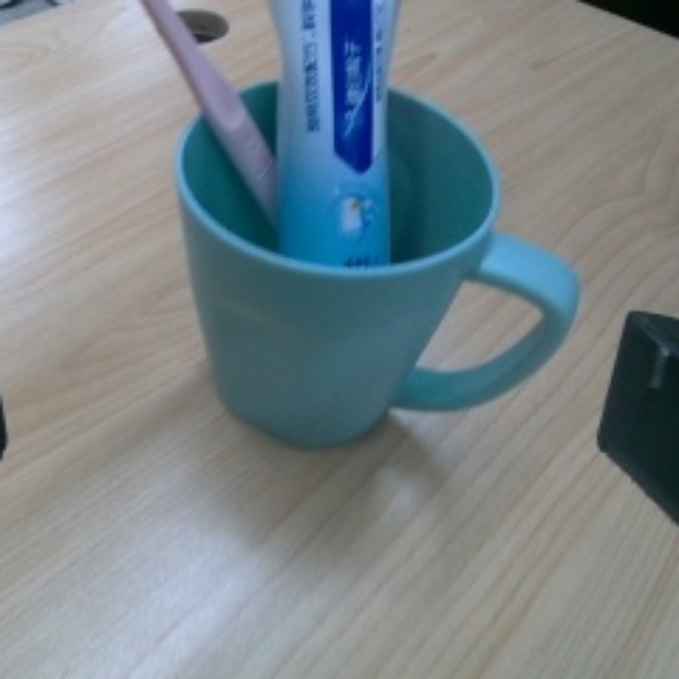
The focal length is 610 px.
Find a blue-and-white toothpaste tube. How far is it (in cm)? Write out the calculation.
Pixel: (335, 32)
Edges: (278, 134), (386, 134)
Apparent size = 386 - 278 = 108 px
Actual size ≈ 2.9 cm
Depth = focal length × actual size / apparent size = 610 × 2.9 / 108 = 16.4 cm
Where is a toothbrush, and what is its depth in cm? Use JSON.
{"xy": [224, 108], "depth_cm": 17.2}
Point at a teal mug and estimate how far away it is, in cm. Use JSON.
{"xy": [318, 332], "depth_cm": 16.0}
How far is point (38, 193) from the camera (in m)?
0.30
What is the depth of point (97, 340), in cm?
25.0
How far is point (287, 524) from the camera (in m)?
0.21
